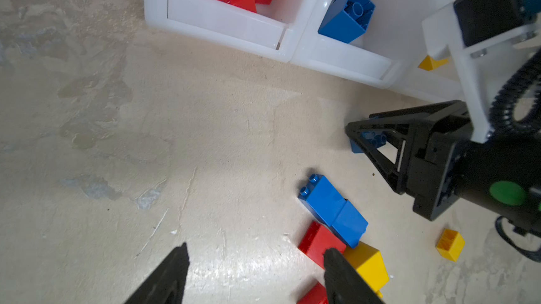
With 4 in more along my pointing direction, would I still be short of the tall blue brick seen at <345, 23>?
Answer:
yep
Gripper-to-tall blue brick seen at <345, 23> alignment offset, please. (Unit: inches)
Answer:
right: 3.5 in, up: 3.6 in
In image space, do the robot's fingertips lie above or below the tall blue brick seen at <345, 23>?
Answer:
below
